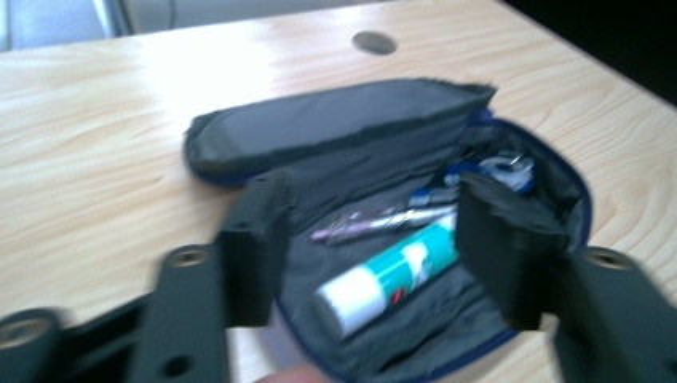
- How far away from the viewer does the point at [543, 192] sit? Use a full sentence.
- Measured from the camera, the point at [543, 192] is 0.245 metres away.
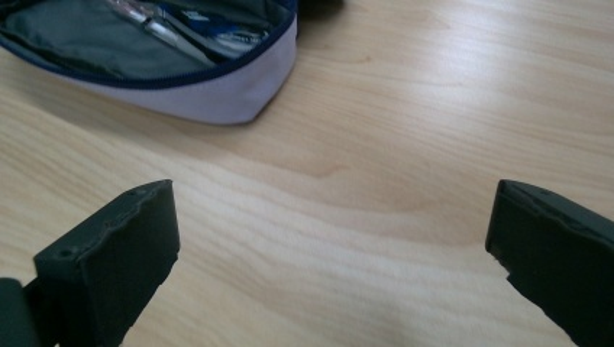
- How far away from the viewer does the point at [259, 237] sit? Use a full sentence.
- Measured from the camera, the point at [259, 237] is 0.159 metres away.
